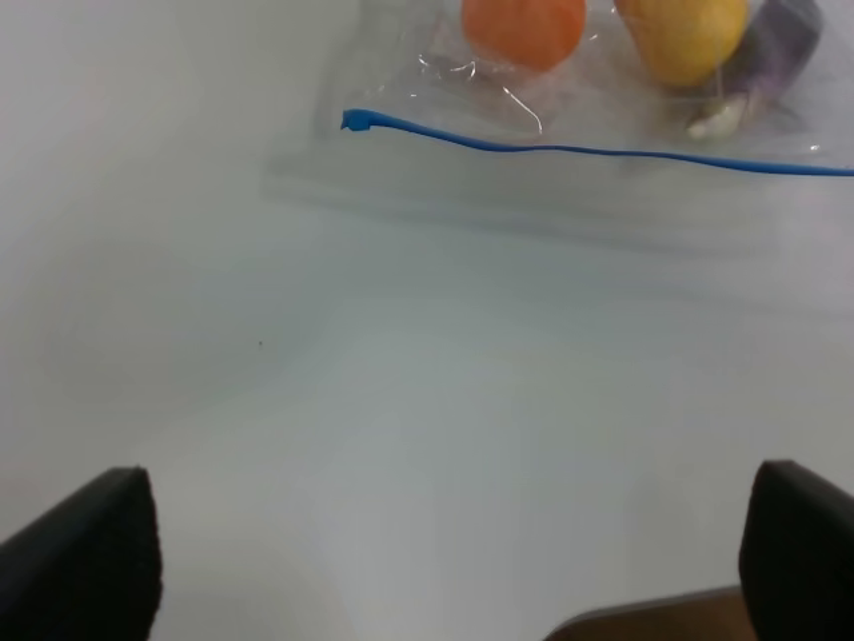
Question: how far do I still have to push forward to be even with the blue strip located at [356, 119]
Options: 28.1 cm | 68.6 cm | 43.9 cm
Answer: 43.9 cm

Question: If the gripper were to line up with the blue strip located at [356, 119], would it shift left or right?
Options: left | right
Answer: left

